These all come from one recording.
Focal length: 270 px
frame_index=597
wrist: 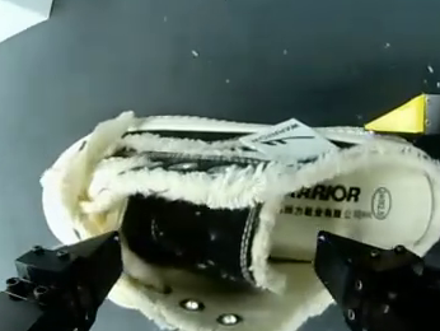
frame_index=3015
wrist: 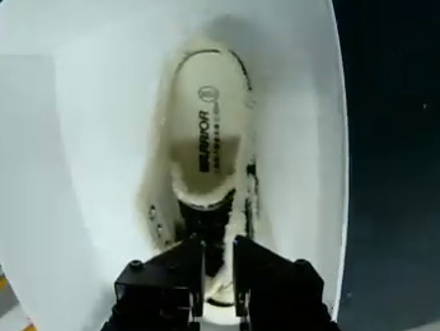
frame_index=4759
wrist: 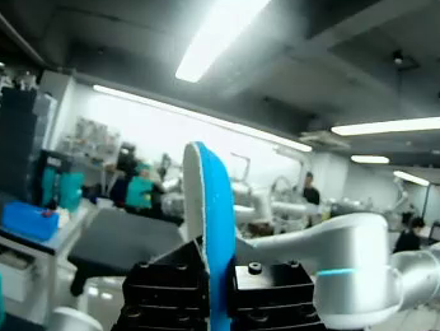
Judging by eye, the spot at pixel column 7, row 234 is 105.1 centimeters from the camera.
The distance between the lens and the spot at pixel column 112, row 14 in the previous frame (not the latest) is 19.4 centimeters.
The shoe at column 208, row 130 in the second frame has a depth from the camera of 21.4 centimeters.
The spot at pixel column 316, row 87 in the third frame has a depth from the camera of 406.7 centimeters.
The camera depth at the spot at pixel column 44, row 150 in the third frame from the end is 22.1 centimeters.
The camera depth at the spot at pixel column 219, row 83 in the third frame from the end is 17.5 centimeters.
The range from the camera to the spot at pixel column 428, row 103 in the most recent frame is 322.5 centimeters.
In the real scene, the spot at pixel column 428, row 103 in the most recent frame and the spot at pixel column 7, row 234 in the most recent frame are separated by 506.9 centimeters, point to point.
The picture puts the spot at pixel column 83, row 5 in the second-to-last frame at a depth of 15.9 centimeters.
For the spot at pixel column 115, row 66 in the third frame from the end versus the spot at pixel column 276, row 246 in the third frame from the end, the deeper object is the spot at pixel column 115, row 66 in the third frame from the end.
